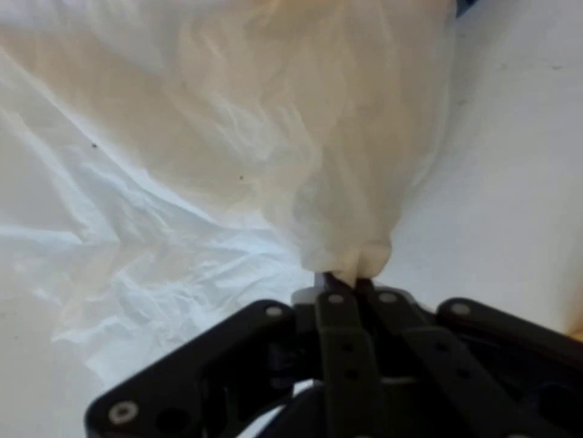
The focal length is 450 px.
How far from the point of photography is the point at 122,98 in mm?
144

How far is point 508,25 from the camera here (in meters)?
0.162

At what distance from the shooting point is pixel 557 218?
0.662 ft

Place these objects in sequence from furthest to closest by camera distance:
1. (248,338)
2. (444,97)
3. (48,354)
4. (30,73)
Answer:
(48,354) > (444,97) > (30,73) > (248,338)

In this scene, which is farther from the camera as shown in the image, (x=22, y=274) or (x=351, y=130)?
(x=22, y=274)

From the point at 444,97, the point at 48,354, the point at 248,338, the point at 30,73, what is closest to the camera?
the point at 248,338

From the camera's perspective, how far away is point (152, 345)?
191 mm

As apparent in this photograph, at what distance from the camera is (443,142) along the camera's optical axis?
6.99 inches

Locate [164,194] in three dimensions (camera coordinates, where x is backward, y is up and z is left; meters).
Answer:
(-0.156, 0.009, 0.045)

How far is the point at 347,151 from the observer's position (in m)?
0.152

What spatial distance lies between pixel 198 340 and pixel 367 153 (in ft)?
0.284

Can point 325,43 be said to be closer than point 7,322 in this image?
Yes

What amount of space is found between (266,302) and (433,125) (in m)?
0.093

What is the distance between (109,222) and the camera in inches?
6.49

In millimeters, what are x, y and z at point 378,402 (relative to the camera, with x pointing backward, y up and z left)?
(-80, -32, -15)

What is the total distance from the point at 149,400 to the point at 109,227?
96 mm

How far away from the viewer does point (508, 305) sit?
0.220 metres

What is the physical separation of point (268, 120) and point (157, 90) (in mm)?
39

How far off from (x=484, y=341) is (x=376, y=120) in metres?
0.078

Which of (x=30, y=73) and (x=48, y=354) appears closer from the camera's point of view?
(x=30, y=73)

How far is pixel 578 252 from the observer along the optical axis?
0.695ft

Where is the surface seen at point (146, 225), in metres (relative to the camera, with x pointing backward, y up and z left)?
(-0.167, -0.003, 0.056)

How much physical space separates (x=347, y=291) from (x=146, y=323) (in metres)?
0.094
